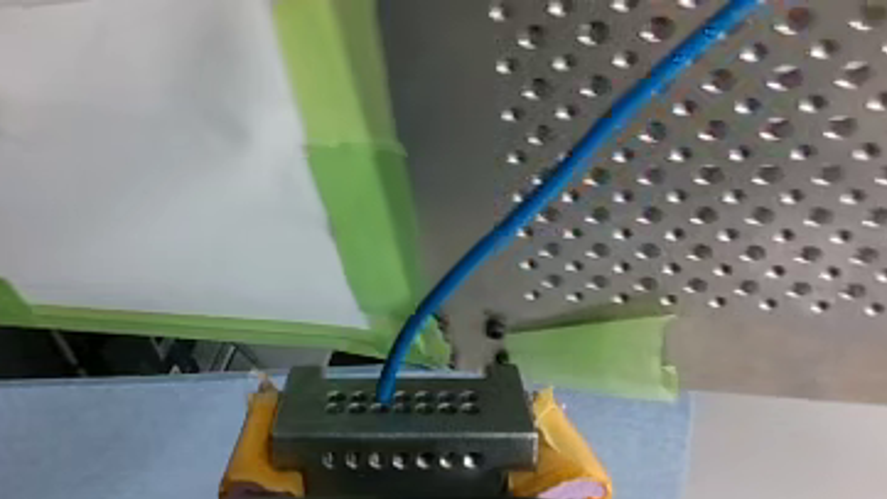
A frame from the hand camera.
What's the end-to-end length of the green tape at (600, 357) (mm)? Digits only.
75

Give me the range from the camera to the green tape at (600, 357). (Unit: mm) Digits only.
361

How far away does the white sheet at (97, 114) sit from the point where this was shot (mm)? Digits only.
342

